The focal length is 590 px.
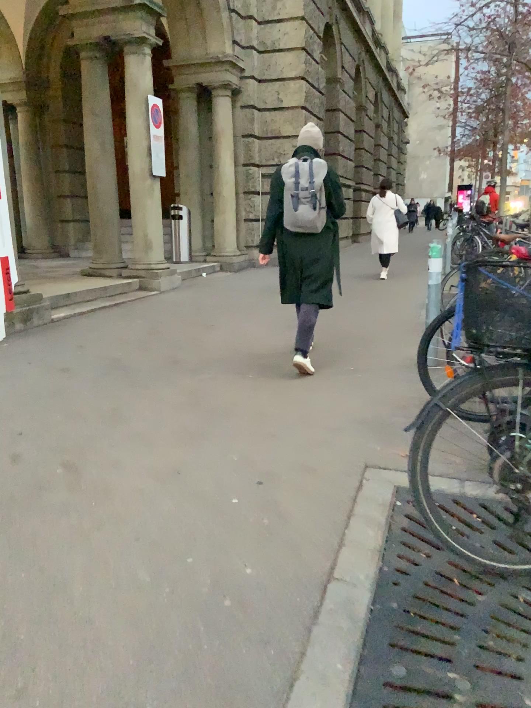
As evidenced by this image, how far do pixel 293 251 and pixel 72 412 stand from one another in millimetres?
1928

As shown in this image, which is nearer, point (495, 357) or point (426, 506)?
point (495, 357)

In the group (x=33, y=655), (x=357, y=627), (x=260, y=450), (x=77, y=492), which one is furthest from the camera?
(x=260, y=450)

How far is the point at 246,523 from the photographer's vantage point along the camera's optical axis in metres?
2.27

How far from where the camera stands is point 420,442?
1978 mm

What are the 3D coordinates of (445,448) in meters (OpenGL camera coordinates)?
(0.90, -0.51, -2.93)

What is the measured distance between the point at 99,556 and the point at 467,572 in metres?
1.27

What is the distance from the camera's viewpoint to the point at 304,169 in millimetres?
4164

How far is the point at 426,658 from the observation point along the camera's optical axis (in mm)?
1625

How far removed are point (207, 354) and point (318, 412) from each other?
1465 millimetres

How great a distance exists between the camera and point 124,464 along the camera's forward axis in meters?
2.77

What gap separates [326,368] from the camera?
4352 mm

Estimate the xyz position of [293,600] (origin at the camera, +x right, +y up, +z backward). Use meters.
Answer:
(0.09, -0.79, -1.83)

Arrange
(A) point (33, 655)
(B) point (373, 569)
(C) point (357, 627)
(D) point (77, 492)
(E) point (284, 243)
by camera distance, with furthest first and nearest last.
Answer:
(E) point (284, 243) > (D) point (77, 492) > (B) point (373, 569) > (C) point (357, 627) > (A) point (33, 655)

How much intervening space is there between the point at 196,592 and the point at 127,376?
2.45 m

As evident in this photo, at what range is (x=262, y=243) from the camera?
455 centimetres

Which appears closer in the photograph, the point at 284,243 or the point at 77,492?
the point at 77,492

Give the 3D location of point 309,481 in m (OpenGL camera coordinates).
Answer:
(0.20, -0.60, -2.62)

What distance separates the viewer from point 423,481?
204 centimetres

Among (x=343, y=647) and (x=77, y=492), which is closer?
(x=343, y=647)

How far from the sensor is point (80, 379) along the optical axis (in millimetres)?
4055

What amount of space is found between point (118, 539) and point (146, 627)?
50 cm

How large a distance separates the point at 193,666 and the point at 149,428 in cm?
174
